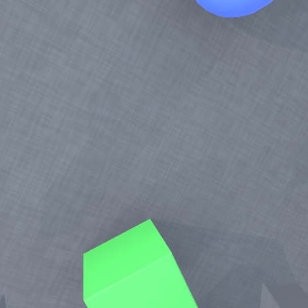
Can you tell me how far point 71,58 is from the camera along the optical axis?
4.88 inches

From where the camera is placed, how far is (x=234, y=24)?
0.140 meters

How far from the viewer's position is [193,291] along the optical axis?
15.5 cm

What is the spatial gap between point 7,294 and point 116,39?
0.420 ft

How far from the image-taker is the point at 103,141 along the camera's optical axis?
13.2 centimetres

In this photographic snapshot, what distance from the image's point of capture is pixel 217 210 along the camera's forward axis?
0.497ft

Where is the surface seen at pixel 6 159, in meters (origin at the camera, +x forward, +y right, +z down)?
(0.123, -0.065, 0.003)

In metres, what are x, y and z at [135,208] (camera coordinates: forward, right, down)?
(0.141, -0.009, 0.027)

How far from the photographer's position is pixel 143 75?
5.22 inches

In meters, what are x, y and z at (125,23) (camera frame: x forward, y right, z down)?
(0.127, -0.013, -0.058)

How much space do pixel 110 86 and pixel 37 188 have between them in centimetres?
5.7

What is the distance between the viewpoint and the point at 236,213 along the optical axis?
0.154 m

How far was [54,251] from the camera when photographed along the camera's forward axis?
0.134 m

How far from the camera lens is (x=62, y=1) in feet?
0.394

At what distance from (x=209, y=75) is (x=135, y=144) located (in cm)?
4.9
